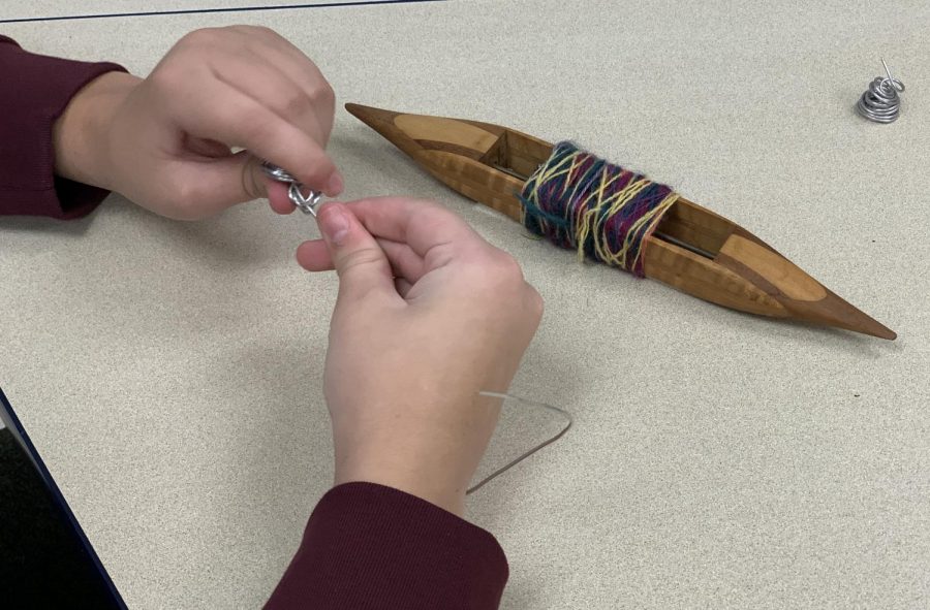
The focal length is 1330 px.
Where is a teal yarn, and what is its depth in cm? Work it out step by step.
Location: (594, 207)
Opposite edges: (528, 181), (652, 230)
Size in the image = √((652 - 528)² + (230 - 181)²) = 133 px
Actual size ≈ 7.2 cm
Distance = focal length · actual size / size in the image = 1330 · 7.2 / 133 = 72.0 cm
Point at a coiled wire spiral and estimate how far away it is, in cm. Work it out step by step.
Location: (881, 98)
Opposite edges: (872, 120), (890, 70)
Size in the image = √((890 - 872)² + (120 - 70)²) = 53 px
Actual size ≈ 3.2 cm
Distance = focal length · actual size / size in the image = 1330 · 3.2 / 53 = 80.3 cm
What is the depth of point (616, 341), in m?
0.705
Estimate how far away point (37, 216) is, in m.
0.761
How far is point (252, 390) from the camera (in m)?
0.691
